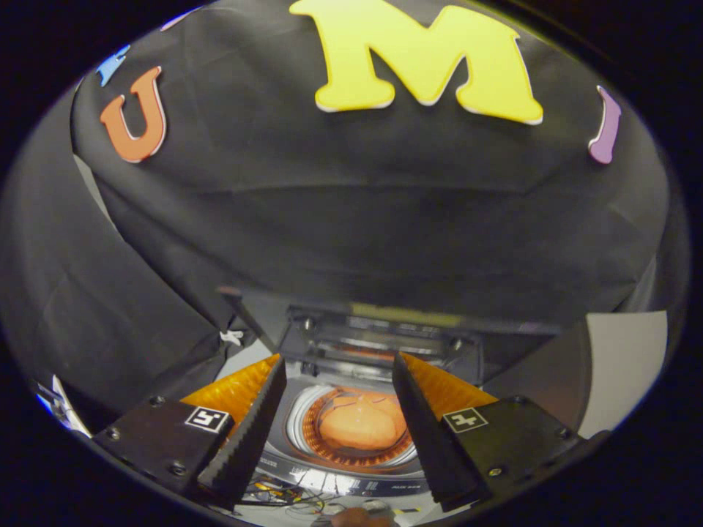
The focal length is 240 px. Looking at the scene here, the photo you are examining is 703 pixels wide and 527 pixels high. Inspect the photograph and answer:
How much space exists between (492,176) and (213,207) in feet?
2.075

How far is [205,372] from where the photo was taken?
101.0cm

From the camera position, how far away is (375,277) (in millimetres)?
668

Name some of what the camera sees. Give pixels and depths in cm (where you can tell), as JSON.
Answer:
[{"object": "lid", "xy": [374, 337]}, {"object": "dark booth wall", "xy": [345, 219], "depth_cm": 49.9}, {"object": "clothes", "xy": [361, 423]}, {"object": "washing machine", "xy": [337, 479]}]

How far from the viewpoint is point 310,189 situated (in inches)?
17.50

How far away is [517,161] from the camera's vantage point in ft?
0.997

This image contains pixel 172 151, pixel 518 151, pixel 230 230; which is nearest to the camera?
pixel 518 151

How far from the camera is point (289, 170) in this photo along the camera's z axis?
409mm

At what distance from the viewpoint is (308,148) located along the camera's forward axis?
364 mm

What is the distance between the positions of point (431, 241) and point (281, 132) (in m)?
0.407

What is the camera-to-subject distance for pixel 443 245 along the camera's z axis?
1.701 ft

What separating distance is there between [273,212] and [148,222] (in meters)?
0.493

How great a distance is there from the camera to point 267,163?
0.398m

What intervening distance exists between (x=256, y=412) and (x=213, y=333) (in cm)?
119.4

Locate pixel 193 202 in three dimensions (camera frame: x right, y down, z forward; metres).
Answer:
(-0.415, -0.188, 0.501)

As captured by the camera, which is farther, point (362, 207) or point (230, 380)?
point (362, 207)

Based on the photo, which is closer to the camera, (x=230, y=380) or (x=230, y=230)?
(x=230, y=380)

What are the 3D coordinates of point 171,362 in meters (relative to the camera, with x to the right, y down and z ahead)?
(-0.914, 0.581, 0.828)
